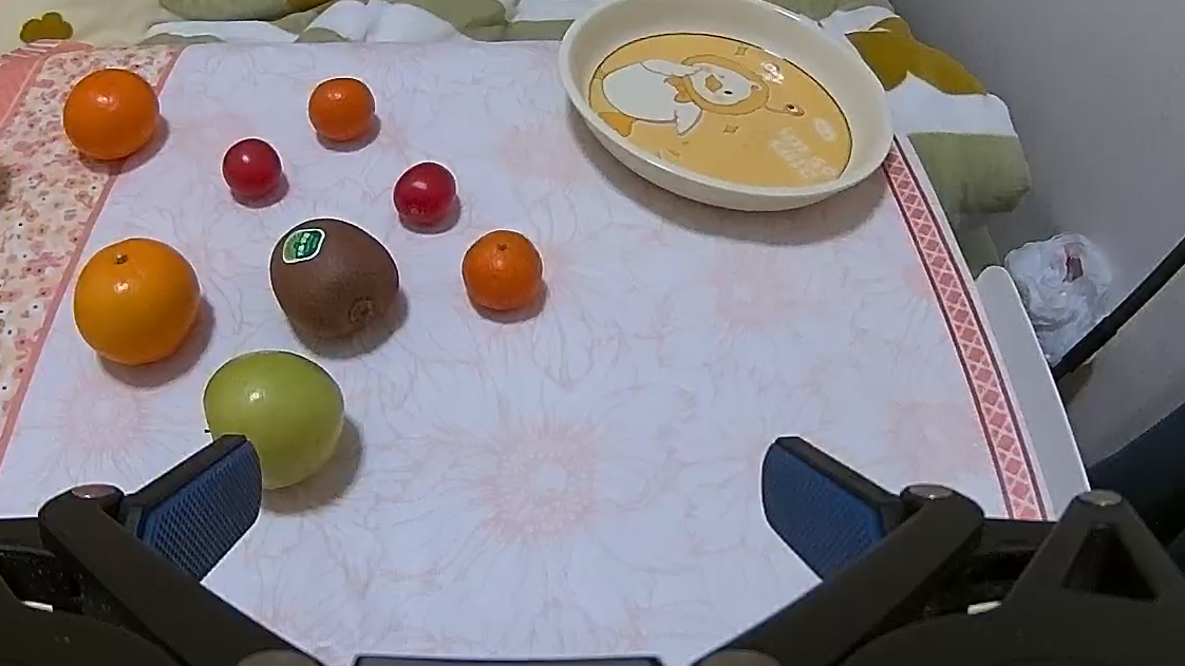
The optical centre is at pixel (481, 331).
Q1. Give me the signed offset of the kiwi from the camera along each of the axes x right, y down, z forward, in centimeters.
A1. (-7.3, 0.6, 32.9)

